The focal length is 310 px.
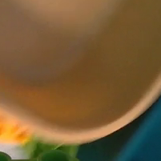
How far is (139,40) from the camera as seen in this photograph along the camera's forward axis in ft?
0.595

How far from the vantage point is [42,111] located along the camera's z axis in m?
0.147

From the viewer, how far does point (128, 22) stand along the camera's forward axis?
194mm

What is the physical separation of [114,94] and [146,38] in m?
0.036

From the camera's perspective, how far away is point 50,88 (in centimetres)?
18.7

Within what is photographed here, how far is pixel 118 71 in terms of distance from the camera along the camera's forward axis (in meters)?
0.178

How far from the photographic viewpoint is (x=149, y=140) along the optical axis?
0.263m

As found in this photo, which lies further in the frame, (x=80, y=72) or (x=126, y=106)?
(x=80, y=72)

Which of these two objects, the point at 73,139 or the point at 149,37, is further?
the point at 149,37

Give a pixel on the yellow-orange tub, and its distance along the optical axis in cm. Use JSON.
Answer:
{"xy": [104, 91], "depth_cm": 17.1}

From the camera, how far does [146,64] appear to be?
0.169 metres

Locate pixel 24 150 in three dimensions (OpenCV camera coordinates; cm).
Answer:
(-3.4, 4.2, 18.5)

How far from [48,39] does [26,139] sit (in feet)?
0.201

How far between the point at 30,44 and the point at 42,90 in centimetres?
2.9

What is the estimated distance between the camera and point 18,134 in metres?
0.178

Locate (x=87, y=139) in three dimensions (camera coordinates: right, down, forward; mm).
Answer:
(3, 27, 146)

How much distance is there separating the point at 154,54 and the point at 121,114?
0.122 feet
